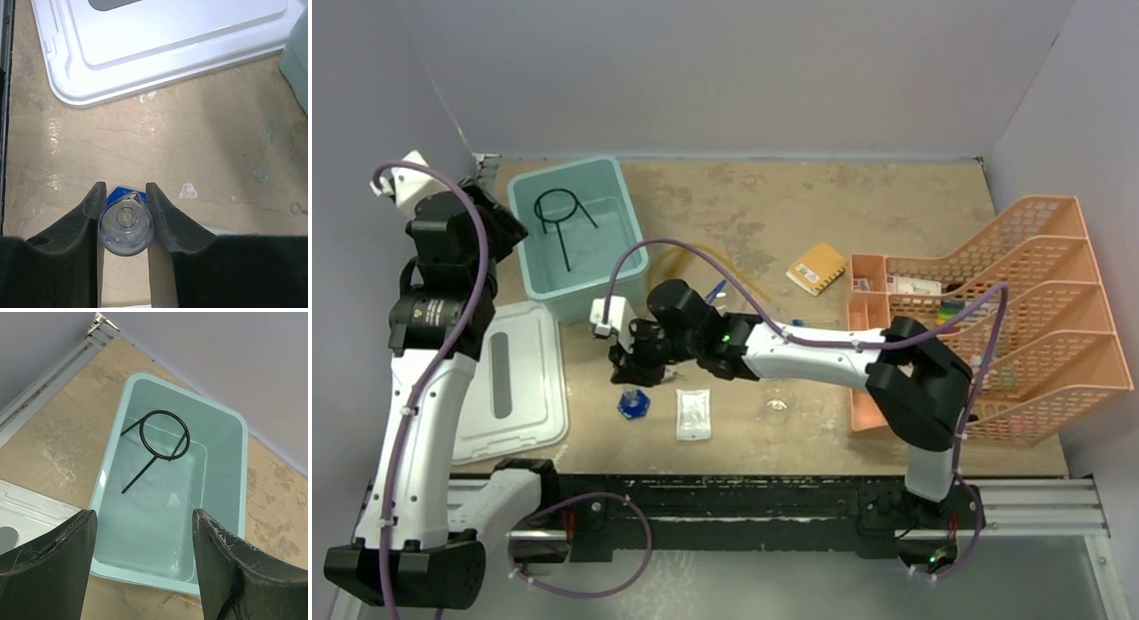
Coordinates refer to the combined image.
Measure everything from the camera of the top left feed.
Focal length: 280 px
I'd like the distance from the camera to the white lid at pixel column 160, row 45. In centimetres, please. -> 28.0 centimetres
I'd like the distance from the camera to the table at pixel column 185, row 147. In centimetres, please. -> 27.4 centimetres
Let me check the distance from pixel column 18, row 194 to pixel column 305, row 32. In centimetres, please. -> 28.6 centimetres
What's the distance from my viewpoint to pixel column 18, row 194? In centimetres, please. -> 26.2 centimetres
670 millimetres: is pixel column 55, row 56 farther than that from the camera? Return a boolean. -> false
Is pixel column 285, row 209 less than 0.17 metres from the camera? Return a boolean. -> false
